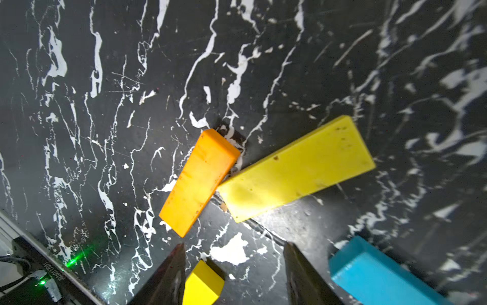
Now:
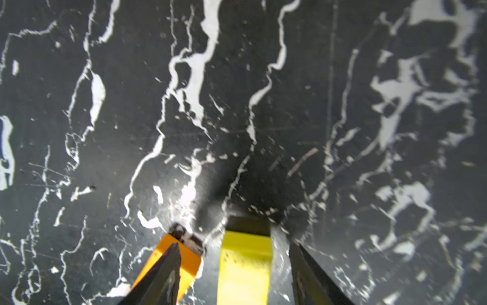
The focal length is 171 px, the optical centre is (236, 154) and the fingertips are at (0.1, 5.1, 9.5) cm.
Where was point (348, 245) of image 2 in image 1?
[397, 145]
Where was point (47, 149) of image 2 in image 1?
[124, 58]
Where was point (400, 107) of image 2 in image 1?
out of view
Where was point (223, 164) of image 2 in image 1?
[268, 59]
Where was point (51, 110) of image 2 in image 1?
[128, 21]
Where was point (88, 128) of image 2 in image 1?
[155, 35]
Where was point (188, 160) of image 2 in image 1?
[235, 58]
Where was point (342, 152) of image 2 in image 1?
[402, 31]
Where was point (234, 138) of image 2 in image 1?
[281, 29]
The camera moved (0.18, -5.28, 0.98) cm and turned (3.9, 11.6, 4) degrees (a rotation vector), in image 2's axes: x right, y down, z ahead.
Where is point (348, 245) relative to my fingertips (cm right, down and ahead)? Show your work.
Same point in image 1: (397, 145)
Lens distortion: small
With the camera's turn undone = (397, 145) rotated by (-3.9, -11.6, -4) degrees = (341, 149)
Shift in y = 149 - 245 = -96 px
Pixels from centre = 149 - 154 = -5 px
Depth = (focal length * move down - pixels from centre * move ahead) / shift = (171 * (-5.28) - (-5) * 0.98) / (-96) = (-902.88 - (-4.9)) / (-96) = -897.98 / (-96) = 9.4 cm
Right of the camera ≈ 6.2 cm
Down from the camera ≈ 4.6 cm
From the fingertips = (right, down, depth) - fingertips = (6.2, 4.6, 9.4) - (0.1, 5.1, 9.5) = (6.1, -0.5, -0.1) cm
If I closed now, would that point be between the fingertips? no
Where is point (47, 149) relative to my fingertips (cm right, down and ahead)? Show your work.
Same point in image 1: (124, 58)
Lens distortion: small, but non-square pixels can throw off triangulation
Depth by eye ≈ 11.0 cm
Right of the camera = (x - centre x) * depth / focal length = (47 - 236) * 11.0 / 171 = -12.2 cm
Down from the camera = (y - centre y) * depth / focal length = (149 - 154) * 11.0 / 171 = -0.3 cm
From the fingertips = (right, down, depth) - fingertips = (-12.2, -0.3, 11.0) - (0.1, 5.1, 9.5) = (-12.3, -5.4, 1.5) cm
If I closed now, would that point be between the fingertips? no
